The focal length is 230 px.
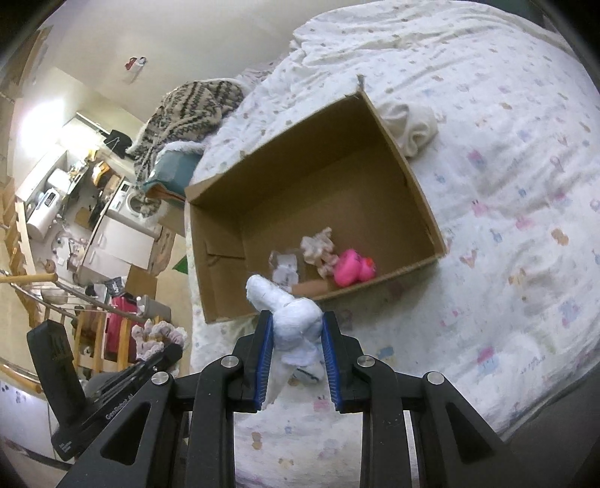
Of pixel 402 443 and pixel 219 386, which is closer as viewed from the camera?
pixel 402 443

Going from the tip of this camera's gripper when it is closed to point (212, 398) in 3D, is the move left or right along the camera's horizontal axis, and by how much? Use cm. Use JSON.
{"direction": "left", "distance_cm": 2.8}

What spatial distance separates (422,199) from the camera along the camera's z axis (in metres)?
0.164

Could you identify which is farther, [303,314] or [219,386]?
[303,314]

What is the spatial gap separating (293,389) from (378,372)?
233 millimetres

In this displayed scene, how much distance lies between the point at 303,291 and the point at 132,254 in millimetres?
2753

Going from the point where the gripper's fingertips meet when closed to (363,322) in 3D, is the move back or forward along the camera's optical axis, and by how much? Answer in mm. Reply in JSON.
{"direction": "forward", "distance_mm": 121}

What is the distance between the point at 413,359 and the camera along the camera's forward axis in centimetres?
19.5

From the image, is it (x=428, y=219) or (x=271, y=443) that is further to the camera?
(x=271, y=443)

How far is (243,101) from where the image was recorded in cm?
80.1

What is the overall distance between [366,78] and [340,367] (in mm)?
651

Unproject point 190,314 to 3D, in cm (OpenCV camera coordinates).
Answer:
(-73.4, 36.5, 142.6)

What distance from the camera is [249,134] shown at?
25.79 inches

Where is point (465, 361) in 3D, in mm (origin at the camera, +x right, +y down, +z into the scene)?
(155, 94, 157)

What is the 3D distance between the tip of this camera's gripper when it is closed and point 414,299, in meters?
0.150

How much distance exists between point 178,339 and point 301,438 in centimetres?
18.1

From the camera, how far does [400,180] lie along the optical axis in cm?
25.9

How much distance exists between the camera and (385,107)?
0.280 metres

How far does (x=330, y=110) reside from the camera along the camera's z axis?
209mm

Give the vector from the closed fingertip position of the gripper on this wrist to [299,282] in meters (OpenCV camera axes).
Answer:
(0.000, -0.007, 0.191)

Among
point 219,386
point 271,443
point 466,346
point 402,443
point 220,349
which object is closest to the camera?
point 402,443

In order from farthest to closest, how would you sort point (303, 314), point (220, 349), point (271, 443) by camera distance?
point (220, 349) > point (271, 443) > point (303, 314)

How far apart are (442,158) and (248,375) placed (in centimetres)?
33.8

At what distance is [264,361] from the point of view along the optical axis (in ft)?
0.279

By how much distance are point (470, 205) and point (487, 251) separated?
0.233 feet

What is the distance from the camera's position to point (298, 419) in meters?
0.234

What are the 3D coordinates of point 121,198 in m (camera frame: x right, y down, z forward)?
(-2.255, -0.793, 2.226)
